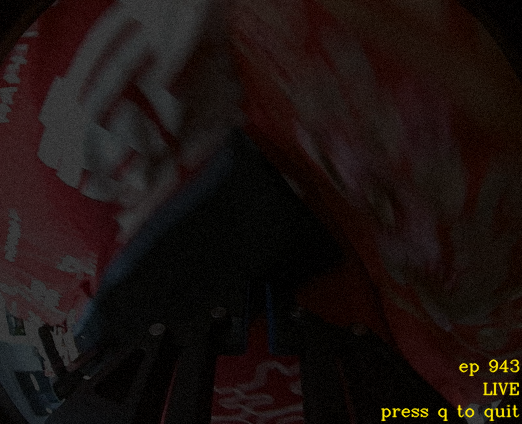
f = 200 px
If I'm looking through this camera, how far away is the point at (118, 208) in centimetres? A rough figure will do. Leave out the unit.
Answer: 26
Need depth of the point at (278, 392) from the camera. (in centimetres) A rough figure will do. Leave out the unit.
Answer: 16
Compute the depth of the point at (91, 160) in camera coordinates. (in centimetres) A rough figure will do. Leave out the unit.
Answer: 18
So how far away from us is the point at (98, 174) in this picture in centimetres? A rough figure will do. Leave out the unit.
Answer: 20
